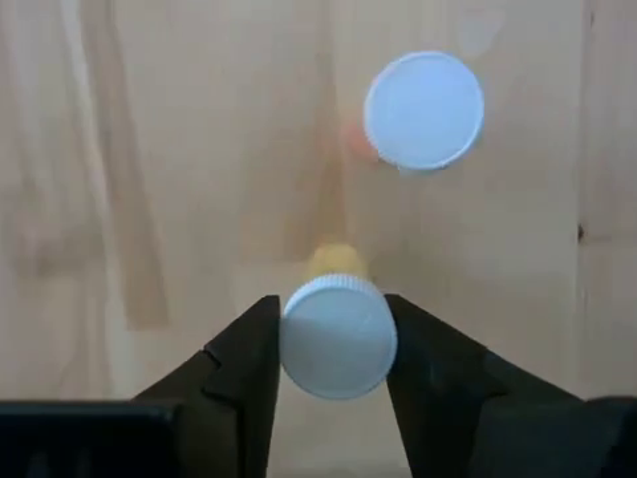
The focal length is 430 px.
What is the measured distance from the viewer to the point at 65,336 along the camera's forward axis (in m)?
0.17

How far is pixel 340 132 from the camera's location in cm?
16.4

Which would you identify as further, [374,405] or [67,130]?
[374,405]

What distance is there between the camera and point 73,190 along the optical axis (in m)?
0.16

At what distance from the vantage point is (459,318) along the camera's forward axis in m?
0.18

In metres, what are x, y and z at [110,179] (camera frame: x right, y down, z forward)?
(-0.080, -0.023, 0.161)

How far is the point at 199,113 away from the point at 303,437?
0.14 m

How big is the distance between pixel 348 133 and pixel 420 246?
0.172 ft

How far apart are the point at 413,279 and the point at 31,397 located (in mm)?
168

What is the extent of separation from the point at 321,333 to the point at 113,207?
0.368 ft

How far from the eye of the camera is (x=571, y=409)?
0.05m

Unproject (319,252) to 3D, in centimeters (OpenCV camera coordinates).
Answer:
(0.0, 0.6, 17.1)

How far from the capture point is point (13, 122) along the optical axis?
0.15 metres

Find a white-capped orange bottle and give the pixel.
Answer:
[336, 336]

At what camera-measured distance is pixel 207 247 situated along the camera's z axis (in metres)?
0.17

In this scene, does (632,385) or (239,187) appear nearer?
(239,187)

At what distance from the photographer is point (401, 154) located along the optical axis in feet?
0.34
